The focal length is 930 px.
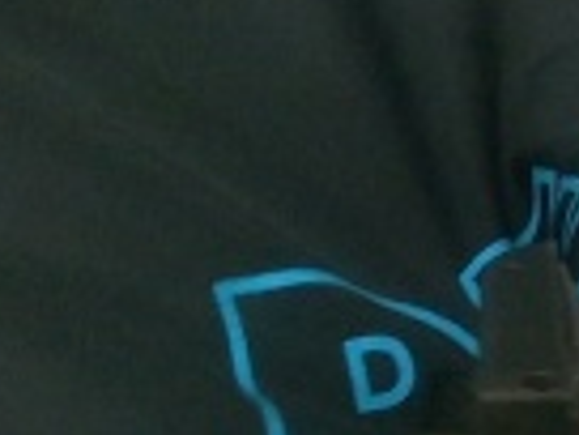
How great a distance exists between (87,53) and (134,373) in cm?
6.9

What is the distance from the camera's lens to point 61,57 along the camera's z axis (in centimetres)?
16.3

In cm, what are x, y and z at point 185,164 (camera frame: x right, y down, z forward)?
(-1.4, -0.7, 14.1)

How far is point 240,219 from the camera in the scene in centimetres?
13.0

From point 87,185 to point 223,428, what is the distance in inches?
1.92

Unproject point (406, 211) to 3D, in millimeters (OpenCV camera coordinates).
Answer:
(16, -1, 127)

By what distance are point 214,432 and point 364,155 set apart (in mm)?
48

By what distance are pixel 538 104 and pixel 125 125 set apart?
0.206 feet

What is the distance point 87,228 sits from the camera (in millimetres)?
133

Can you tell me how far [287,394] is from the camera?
107 mm

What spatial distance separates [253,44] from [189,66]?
0.035 ft

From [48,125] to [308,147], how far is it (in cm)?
4.0

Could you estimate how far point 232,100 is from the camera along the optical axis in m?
0.149

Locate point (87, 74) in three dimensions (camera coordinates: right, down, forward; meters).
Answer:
(-0.031, -0.022, 0.160)

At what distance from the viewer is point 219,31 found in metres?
0.159

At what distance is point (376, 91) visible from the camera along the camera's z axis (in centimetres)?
14.1

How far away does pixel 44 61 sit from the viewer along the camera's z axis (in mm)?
163

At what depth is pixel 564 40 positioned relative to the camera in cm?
13.1
